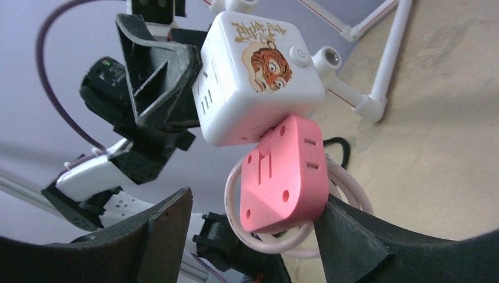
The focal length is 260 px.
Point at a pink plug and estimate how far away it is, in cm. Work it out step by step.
Pixel: (285, 181)
Edge pixels: (284, 120), (284, 230)
Size in the image = 230 − 120 = 110 px
True size ≈ 5.5 cm
Depth = focal length × true size ÷ size in the image = 260 × 5.5 ÷ 110 = 13.0 cm
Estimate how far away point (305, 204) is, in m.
0.112
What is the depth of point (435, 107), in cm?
34.0
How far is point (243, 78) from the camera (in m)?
0.118
